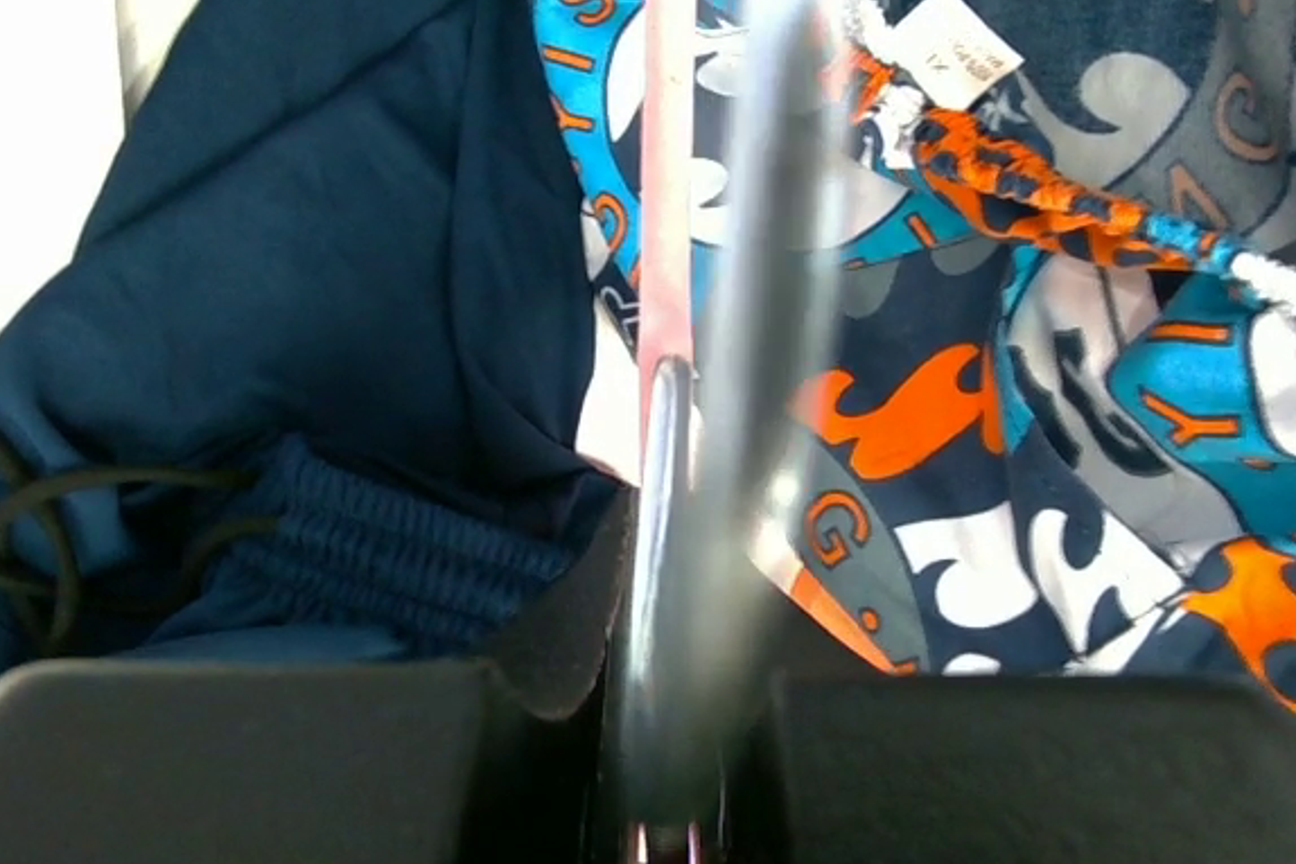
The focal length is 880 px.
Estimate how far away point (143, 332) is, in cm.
28.9
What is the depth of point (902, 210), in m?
0.26
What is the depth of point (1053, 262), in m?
0.21
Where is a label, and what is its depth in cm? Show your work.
Location: (956, 57)
Opposite edges: (910, 12), (987, 89)
Size in the image = sqrt((987 - 910)^2 + (89 - 12)^2) = 109 px
Actual size ≈ 2.3 cm
Depth = focal length * actual size / size in the image = 880 * 2.3 / 109 = 18.6 cm
